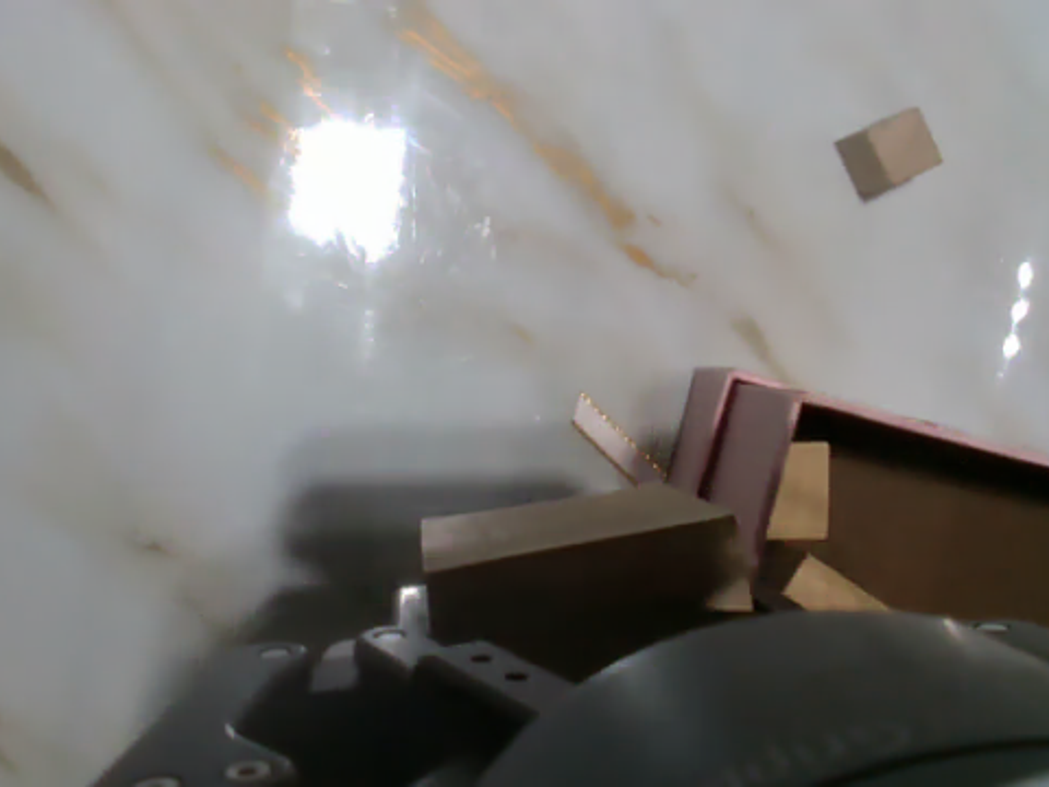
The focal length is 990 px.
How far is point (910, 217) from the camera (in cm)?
33.6
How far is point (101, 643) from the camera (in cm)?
32.6
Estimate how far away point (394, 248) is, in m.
0.326
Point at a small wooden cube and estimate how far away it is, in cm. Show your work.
Location: (886, 151)
Edges: (875, 123), (904, 182)
Size in pixels = √((904 − 875)² + (182 − 123)²) = 66 px
Physical size ≈ 2.1 cm
Depth = focal length × physical size / size in pixels = 990 × 2.1 / 66 = 31.5 cm
